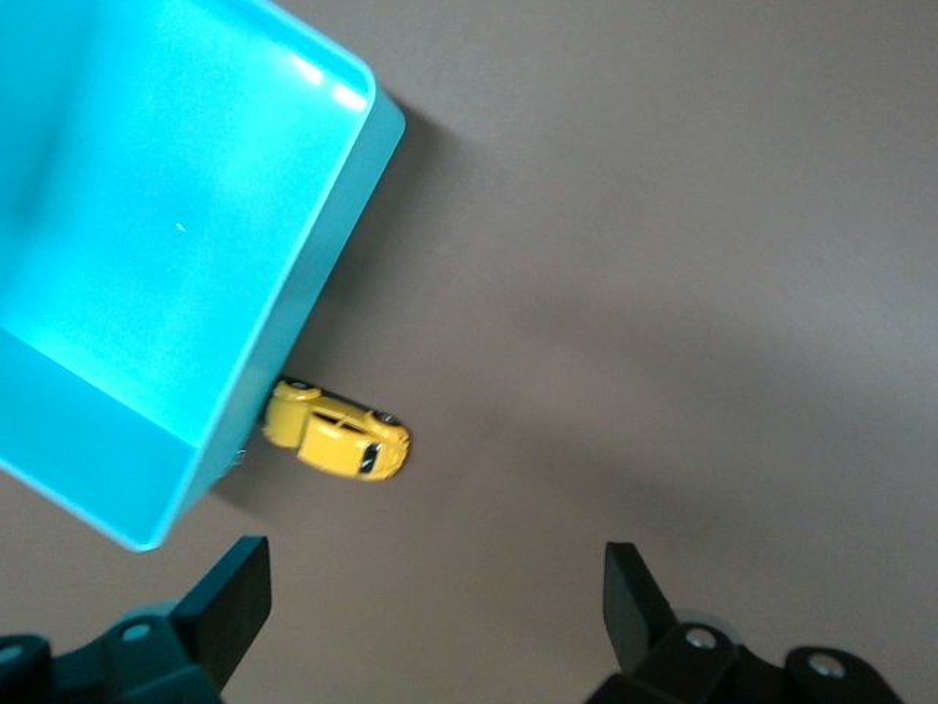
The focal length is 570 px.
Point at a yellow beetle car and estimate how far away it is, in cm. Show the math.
Position in the image: (339, 436)
Edge pixels: (266, 409), (404, 461)
Size in the image = √((404 - 266)² + (461 - 409)²) = 147 px
True size ≈ 10.7 cm
Depth = focal length × true size / size in the image = 570 × 10.7 / 147 = 41.5 cm
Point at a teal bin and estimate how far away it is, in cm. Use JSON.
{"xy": [163, 222], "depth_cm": 40.7}
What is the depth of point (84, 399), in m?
0.43
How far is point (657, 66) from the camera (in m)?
0.34
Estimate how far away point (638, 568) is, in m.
0.13
